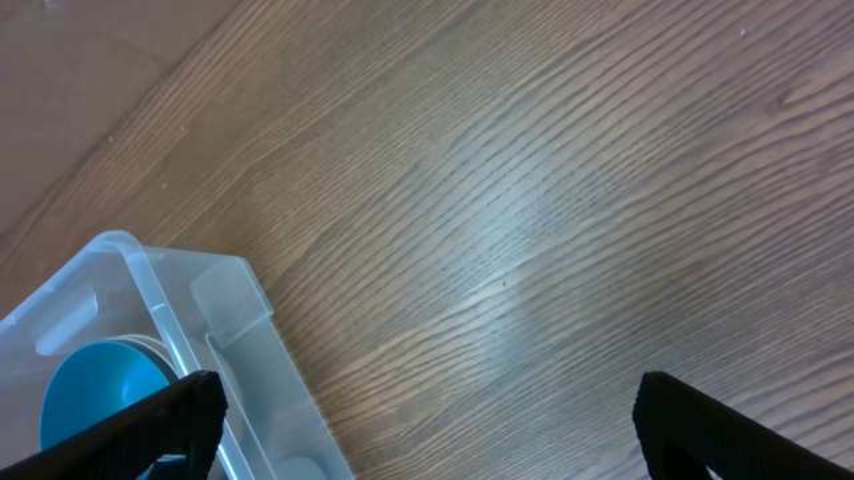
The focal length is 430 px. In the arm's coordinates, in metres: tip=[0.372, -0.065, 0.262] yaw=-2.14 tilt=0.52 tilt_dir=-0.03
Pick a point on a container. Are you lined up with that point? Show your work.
Container: pixel (155, 288)
Where the gripper would land: (517, 285)
Gap right in the picture ~ -0.238 m
Gap up in the picture ~ 0.001 m
Picture right, in the arm's axes = (cos(yaw), sin(yaw)) = (cos(-2.14), sin(-2.14)) = (-0.539, -0.842)
Picture up, in the arm's axes = (-sin(yaw), cos(yaw)) = (0.842, -0.539)
Move = gap right * picture right + gap up * picture up = -0.238 * (-0.539, -0.842) + 0.001 * (0.842, -0.539) = (0.129, 0.200) m
Goal = tip + move = (0.372, -0.065) + (0.129, 0.200) = (0.501, 0.135) m
Length of the move = sqrt(0.129**2 + 0.200**2) = 0.238 m
Lined up (within 0.02 m)? 0.238 >= 0.02, so no
